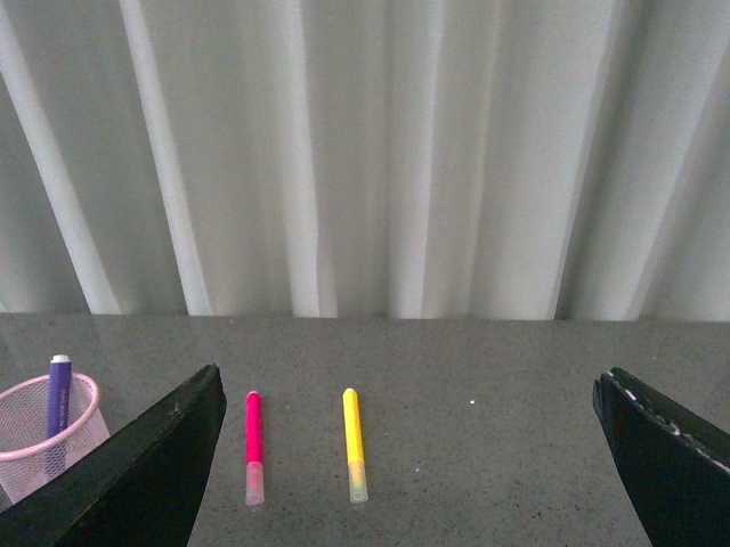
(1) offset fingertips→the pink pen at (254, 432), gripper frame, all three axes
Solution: left by 11.9 centimeters, then down by 29.0 centimeters, then forward by 23.9 centimeters
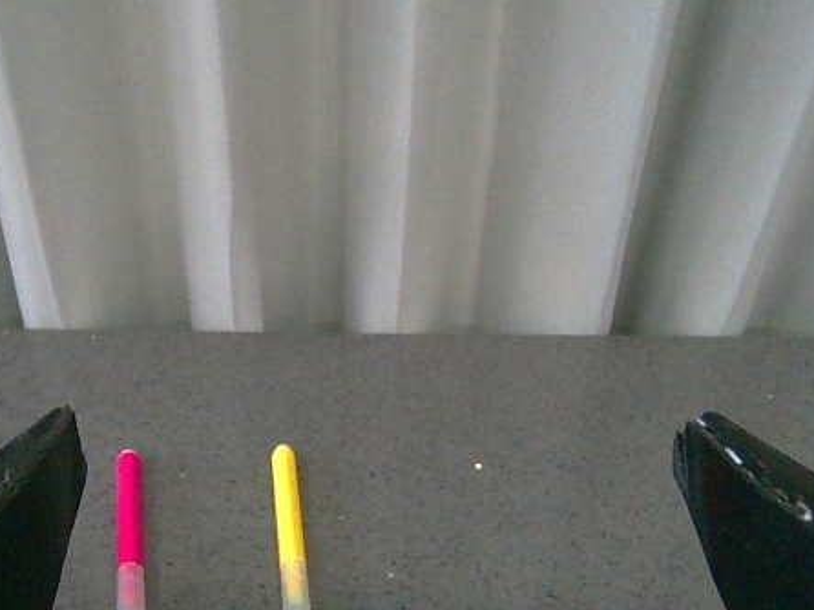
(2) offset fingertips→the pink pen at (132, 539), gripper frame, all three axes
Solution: left by 11.6 centimeters, then down by 29.0 centimeters, then forward by 22.1 centimeters
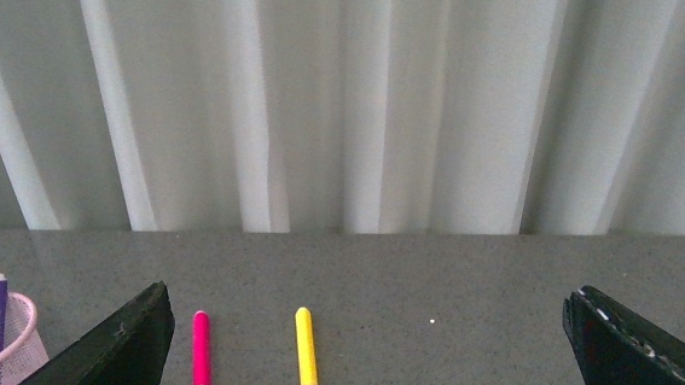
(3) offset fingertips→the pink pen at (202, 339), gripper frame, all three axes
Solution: left by 12.6 centimeters, then down by 29.1 centimeters, then forward by 25.8 centimeters
